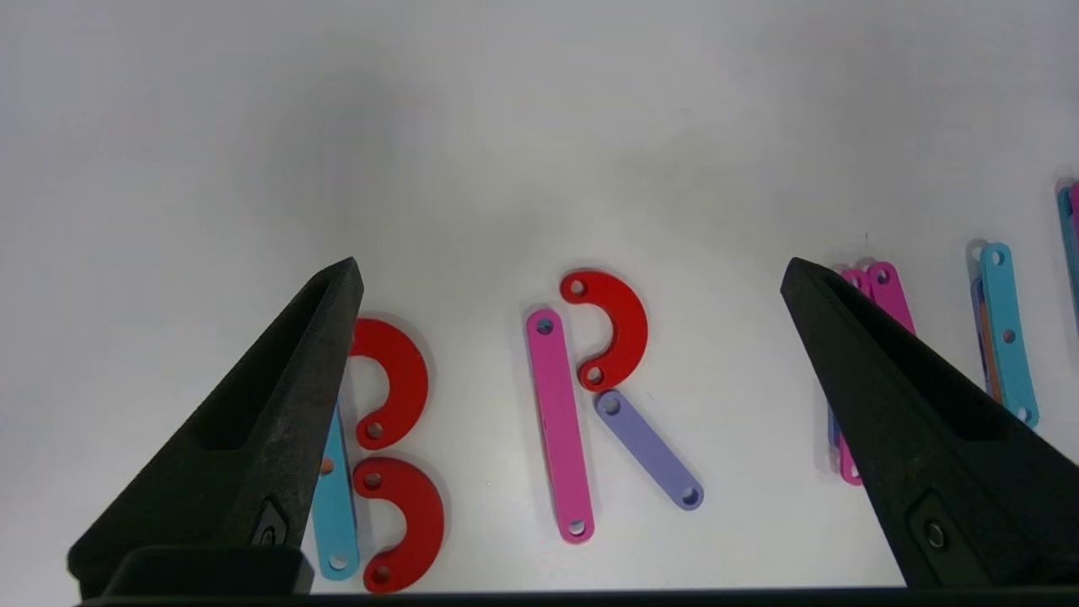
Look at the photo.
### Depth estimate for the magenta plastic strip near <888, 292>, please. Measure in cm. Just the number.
32.8

